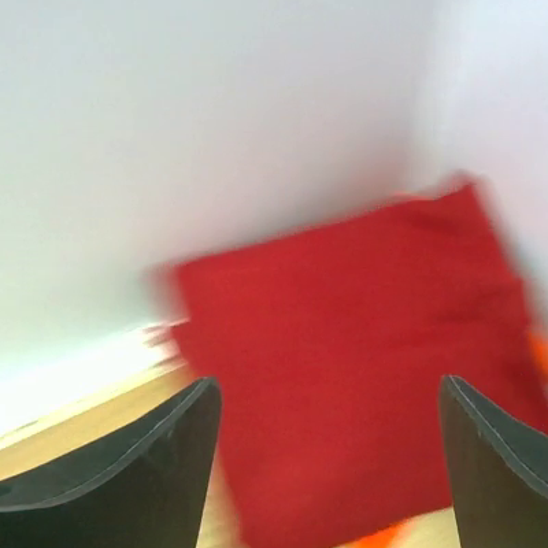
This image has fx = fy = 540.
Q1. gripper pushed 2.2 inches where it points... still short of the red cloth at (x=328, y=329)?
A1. yes

